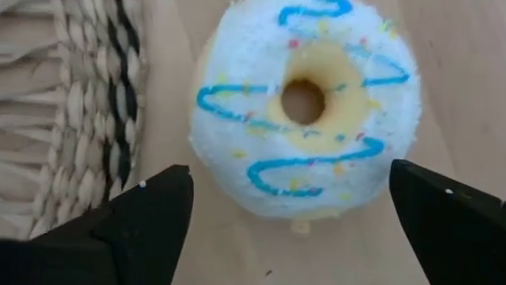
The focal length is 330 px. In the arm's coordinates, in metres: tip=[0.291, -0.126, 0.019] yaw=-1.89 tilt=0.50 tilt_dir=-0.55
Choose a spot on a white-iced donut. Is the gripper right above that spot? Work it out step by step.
White-iced donut: at (299, 171)
Spot straight below the gripper: (293, 172)
Error right in the image ≈ 0.000 m
Error up in the image ≈ 0.001 m
Image right, in the arm's axes = (cos(yaw), sin(yaw)) = (cos(-1.89), sin(-1.89)) = (-0.314, -0.949)
Image up, in the arm's axes = (-sin(yaw), cos(yaw)) = (0.949, -0.314)
Move = error right × image right + error up × image up = 0.000 × (-0.314, -0.949) + 0.001 × (0.949, -0.314) = (0.001, 0.000) m
New position = tip + move = (0.291, -0.126) + (0.001, 0.000) = (0.292, -0.126) m
Length of the move = √(0.001² + 0.000²) = 0.001 m
Lined up (within 0.02 m)? 0.001 < 0.02, so yes
